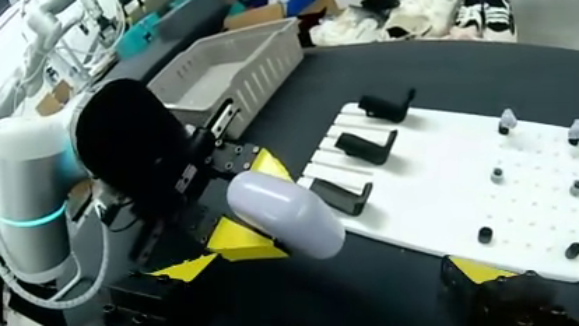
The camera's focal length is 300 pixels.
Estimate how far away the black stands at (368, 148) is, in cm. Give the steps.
Real size ~ 5.3 cm
Opposite edges: (340, 150), (391, 147)
Size in pixels = sqrt((391 - 340)**2 + (150 - 147)**2) = 51 px
Depth = focal length * real size / size in pixels = 300 * 5.3 / 51 = 31.2 cm
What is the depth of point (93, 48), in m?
2.81
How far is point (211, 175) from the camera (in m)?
0.19
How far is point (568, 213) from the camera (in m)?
0.19
